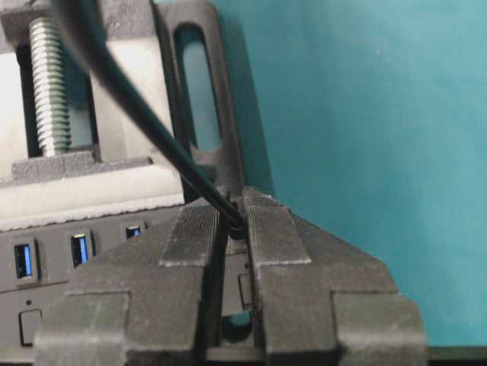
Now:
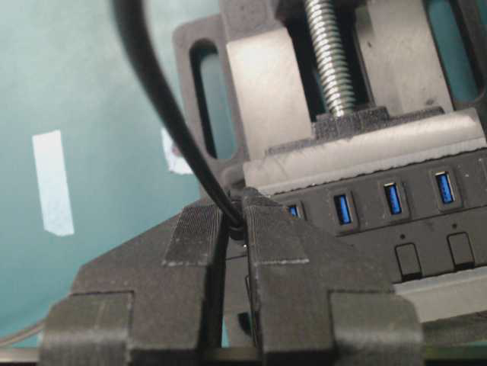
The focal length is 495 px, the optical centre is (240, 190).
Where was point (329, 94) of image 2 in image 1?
[40, 132]
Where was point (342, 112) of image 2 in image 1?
[52, 152]
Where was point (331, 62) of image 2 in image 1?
[48, 97]
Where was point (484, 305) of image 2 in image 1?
out of view
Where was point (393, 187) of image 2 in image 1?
[83, 239]
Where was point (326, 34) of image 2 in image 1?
[46, 67]
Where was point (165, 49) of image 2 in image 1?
out of view
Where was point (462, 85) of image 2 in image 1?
[207, 134]
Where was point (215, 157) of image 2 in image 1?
out of view
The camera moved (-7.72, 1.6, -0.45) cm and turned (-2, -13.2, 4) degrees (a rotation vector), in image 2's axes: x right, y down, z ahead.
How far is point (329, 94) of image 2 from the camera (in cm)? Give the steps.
Same point in image 1: (40, 132)
Lens distortion: small
Without the rotation = (40, 132) rotated by (2, 13.2, -4) degrees = (159, 128)
Disparity in x = 159 - 329 = -170 px
Pixels from centre = 159 - 240 = -81 px
Depth = (focal length * move right - pixels from centre * move ahead) / disparity = (495 * (-7.72) - (-81) * (-0.45)) / (-170) = (-3821.4 - 36.45) / (-170) = -3857.85 / (-170) = 22.7 cm
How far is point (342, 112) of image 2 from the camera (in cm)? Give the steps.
Same point in image 1: (52, 152)
Lens distortion: small
Without the rotation = (52, 152) rotated by (2, 13.2, -4) degrees = (171, 146)
Disparity in x = 171 - 342 = -171 px
Pixels from centre = 171 - 240 = -69 px
Depth = (focal length * move right - pixels from centre * move ahead) / disparity = (495 * (-7.72) - (-69) * (-0.45)) / (-171) = (-3821.4 - 31.05) / (-171) = -3852.45 / (-171) = 22.5 cm
